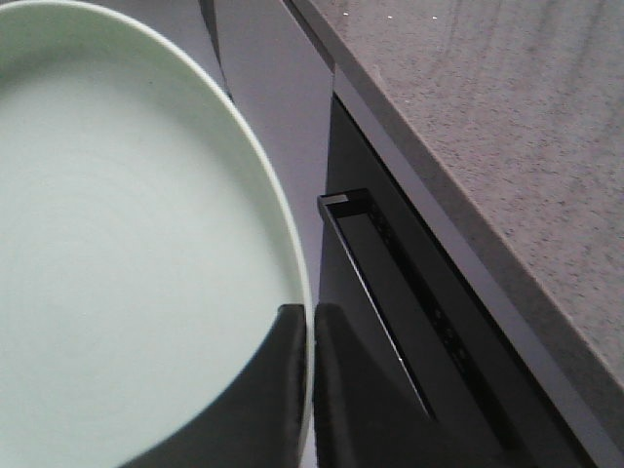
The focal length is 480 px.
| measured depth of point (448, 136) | 47.3 centimeters. |
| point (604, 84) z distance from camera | 56.0 centimeters. |
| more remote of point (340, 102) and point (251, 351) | Point (340, 102). |
